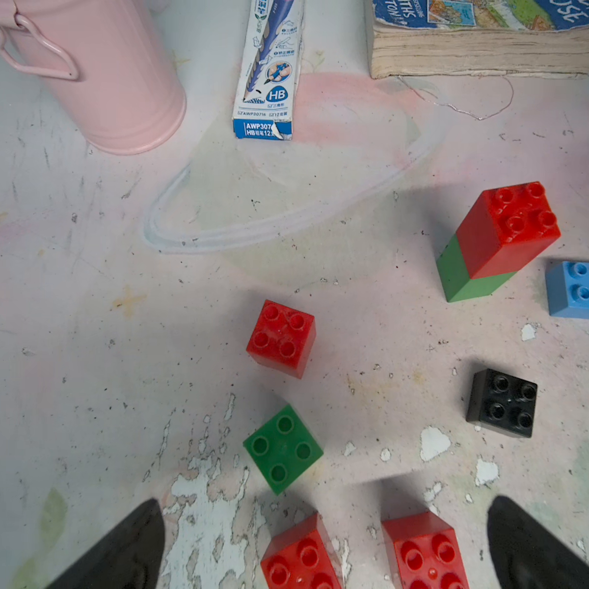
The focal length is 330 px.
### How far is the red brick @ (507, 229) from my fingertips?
14.6 centimeters

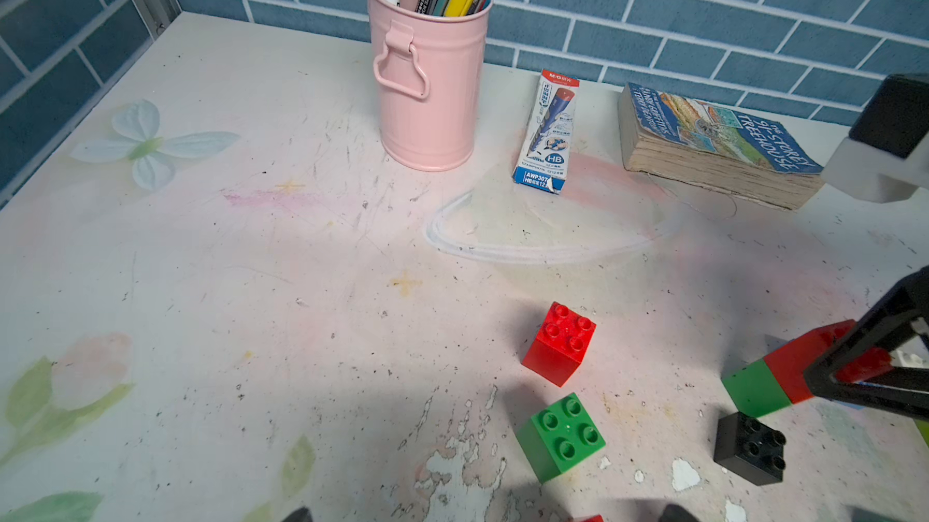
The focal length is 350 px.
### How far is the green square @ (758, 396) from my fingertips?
23.9 centimeters

